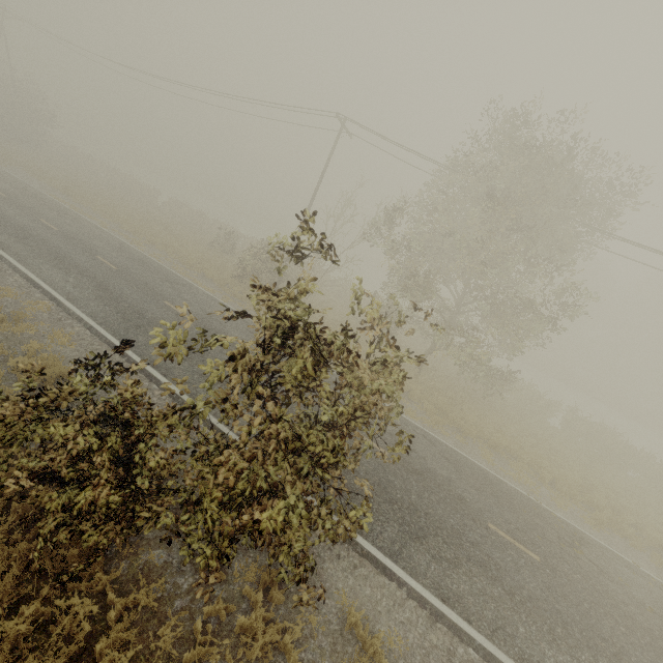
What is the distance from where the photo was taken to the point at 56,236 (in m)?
16.6

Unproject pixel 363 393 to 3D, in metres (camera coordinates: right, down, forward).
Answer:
(0.54, 1.05, 5.63)

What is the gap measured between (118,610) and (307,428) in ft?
12.8

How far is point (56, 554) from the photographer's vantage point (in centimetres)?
547

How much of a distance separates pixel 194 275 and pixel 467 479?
60.3 feet

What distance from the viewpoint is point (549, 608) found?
8.04m

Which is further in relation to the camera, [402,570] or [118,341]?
[118,341]

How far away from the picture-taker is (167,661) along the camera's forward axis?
4836 millimetres

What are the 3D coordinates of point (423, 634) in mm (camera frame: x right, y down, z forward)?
(1807, 5974, 6535)

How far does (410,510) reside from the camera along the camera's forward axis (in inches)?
361

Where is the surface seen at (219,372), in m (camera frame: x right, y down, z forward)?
(-1.62, 0.59, 4.79)

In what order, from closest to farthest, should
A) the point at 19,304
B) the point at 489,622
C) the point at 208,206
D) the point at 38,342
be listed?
the point at 489,622, the point at 38,342, the point at 19,304, the point at 208,206

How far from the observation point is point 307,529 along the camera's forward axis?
5.12 metres

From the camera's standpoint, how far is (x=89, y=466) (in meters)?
4.37

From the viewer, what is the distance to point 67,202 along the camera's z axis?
938 inches

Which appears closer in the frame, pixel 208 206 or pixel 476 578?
pixel 476 578

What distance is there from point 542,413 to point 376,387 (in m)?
22.9

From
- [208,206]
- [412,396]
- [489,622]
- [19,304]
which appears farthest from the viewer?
[208,206]

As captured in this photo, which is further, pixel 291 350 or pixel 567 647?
pixel 567 647

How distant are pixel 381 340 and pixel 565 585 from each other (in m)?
8.63
